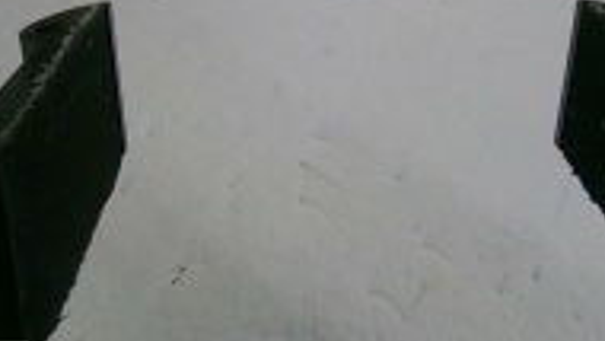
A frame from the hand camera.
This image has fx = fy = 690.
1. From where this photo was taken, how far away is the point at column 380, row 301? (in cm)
16.9 cm
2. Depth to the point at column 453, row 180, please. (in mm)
190 mm
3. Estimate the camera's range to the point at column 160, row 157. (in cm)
18.5 cm
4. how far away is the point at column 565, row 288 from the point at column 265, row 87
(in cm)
9.6 cm
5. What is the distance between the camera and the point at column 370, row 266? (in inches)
6.9 in
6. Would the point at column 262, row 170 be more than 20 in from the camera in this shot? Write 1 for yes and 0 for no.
0
